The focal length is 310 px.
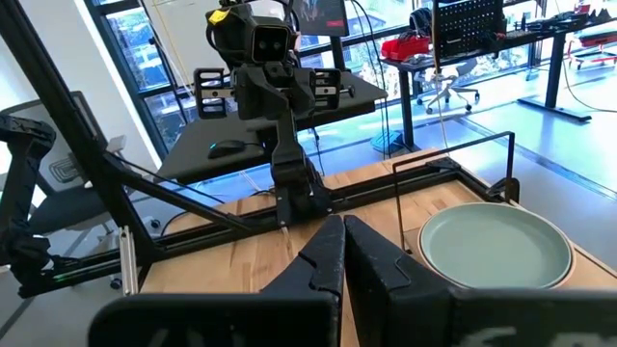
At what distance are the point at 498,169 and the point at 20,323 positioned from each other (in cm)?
314.5

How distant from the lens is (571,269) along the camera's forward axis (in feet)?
1.215

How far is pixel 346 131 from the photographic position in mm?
3330

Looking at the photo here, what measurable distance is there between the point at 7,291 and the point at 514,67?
496.8 centimetres

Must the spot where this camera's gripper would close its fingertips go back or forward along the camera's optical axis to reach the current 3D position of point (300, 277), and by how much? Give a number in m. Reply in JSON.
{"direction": "back", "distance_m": 0.045}

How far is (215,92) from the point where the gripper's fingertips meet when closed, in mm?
297

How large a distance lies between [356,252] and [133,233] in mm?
692

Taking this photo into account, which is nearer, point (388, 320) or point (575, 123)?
point (388, 320)

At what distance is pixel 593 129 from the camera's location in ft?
7.860

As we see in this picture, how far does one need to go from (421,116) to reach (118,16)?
10.231 ft

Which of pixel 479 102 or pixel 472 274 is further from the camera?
pixel 479 102

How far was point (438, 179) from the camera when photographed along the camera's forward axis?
71.8 cm

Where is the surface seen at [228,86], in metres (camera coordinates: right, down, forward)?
(-0.101, -0.102, 0.364)

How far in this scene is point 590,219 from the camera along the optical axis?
5.407 feet

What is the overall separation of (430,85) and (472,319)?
3622mm

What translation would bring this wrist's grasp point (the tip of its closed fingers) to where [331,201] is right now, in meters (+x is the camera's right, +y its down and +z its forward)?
(0.026, 0.045, 0.600)

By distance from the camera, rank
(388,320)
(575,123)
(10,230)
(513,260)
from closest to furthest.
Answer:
(388,320) < (513,260) < (10,230) < (575,123)

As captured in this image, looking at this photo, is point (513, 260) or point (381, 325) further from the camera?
point (513, 260)

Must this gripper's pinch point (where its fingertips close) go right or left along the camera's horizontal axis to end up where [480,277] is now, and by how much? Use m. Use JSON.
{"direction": "right", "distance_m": 0.213}

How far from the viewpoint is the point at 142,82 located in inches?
124.58

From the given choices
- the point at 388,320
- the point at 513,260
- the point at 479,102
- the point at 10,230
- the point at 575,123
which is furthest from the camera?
the point at 479,102

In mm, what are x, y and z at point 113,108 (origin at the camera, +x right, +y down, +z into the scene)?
(-1920, -621, 2962)

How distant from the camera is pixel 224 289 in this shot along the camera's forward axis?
56.8 centimetres

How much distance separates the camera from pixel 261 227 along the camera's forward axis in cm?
69.4

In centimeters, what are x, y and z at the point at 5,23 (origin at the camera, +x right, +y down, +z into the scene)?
(-45.8, -22.2, 46.2)

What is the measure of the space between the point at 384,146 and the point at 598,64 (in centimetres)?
268.9

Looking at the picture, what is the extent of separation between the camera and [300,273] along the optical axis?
0.066 m
